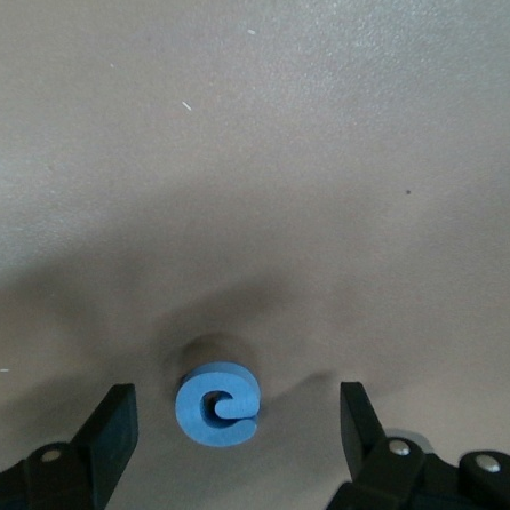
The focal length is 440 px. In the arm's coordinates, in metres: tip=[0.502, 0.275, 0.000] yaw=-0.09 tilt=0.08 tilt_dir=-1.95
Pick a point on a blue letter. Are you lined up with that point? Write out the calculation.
Blue letter: at (220, 404)
Spot straight below the gripper: (237, 398)
Gap right in the image ~ -0.006 m
Gap up in the image ~ -0.002 m
Image right, in the arm's axes = (cos(yaw), sin(yaw)) = (cos(-0.09), sin(-0.09)) = (0.996, -0.090)
Image up, in the arm's axes = (-sin(yaw), cos(yaw)) = (0.090, 0.996)
Move = gap right * image right + gap up * image up = -0.006 * (0.996, -0.090) + (-0.002) * (0.090, 0.996) = (-0.006, -0.001) m
Target = tip + move = (0.502, 0.275) + (-0.006, -0.001) = (0.496, 0.274) m
Length of the move = sqrt((-0.006)**2 + (-0.001)**2) = 0.006 m
Lined up (within 0.02 m)? 0.006 < 0.02, so yes
